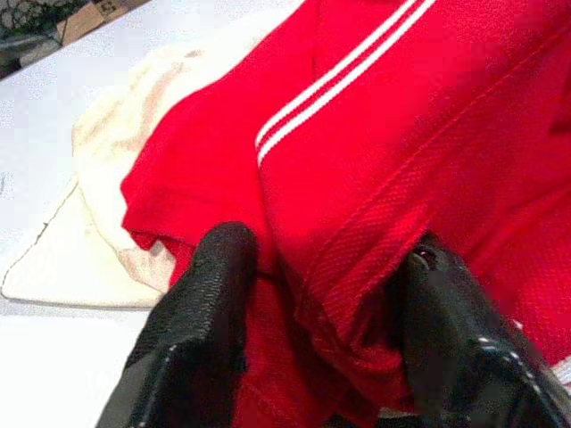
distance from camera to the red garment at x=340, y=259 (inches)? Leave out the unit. 2.8
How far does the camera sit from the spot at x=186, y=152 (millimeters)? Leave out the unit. 143
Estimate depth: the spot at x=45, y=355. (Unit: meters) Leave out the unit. 0.194
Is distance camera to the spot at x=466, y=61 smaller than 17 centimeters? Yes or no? yes
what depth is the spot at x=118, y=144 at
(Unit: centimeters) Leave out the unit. 22.6
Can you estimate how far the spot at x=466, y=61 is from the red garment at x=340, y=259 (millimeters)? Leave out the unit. 51
